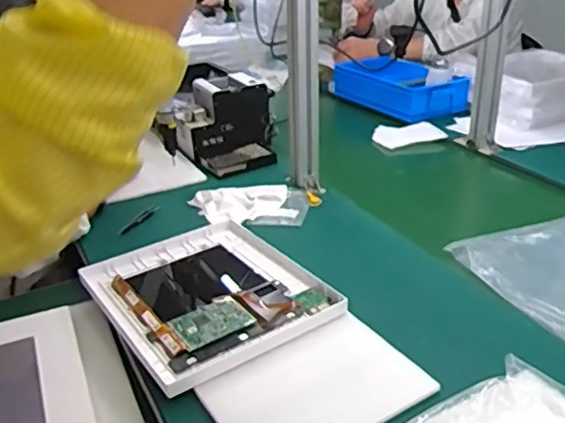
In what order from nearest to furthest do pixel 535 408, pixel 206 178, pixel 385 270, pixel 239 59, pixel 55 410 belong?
pixel 535 408
pixel 55 410
pixel 385 270
pixel 206 178
pixel 239 59

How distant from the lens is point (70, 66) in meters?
0.338

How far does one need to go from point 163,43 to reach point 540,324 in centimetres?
60.0

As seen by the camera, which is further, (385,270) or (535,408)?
(385,270)

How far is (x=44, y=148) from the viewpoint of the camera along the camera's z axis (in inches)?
13.59

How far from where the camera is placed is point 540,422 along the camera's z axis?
1.904 feet

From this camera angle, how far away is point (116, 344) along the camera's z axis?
0.791 metres

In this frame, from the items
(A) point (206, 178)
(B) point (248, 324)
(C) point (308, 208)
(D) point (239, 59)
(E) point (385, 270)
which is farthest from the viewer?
(D) point (239, 59)

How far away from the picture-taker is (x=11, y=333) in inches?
31.39

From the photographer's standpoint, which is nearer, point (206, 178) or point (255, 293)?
point (255, 293)

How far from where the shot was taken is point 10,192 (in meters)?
0.343

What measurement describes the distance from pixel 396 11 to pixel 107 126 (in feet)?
6.417

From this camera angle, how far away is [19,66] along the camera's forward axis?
1.124 feet

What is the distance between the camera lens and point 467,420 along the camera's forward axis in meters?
0.592

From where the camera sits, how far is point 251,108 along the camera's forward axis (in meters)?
1.264

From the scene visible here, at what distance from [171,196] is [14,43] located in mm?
798

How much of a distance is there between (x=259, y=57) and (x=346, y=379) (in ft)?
4.771

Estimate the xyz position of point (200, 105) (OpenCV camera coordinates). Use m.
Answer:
(-0.174, -0.225, 1.296)

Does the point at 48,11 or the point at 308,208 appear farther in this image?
the point at 308,208

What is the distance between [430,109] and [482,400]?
998mm

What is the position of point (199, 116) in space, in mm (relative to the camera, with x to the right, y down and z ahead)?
(-175, -200, 1283)

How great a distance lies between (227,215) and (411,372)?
18.81 inches

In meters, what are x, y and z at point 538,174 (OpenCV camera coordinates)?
(0.524, -0.076, 1.220)
